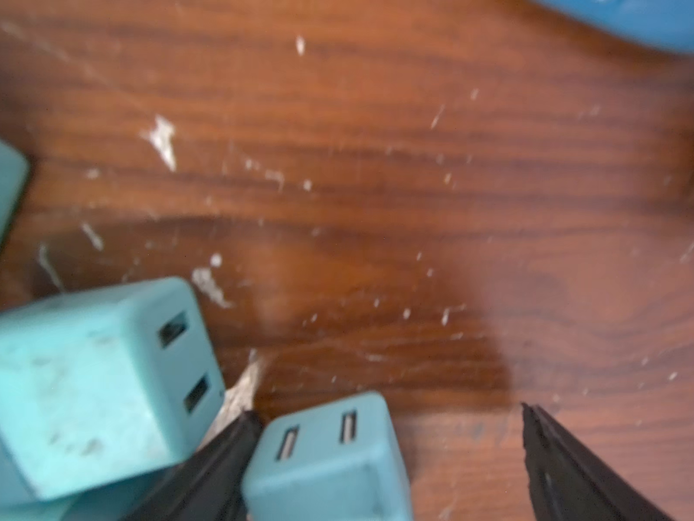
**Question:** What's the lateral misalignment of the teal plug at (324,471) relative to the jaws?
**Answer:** left by 1.8 cm

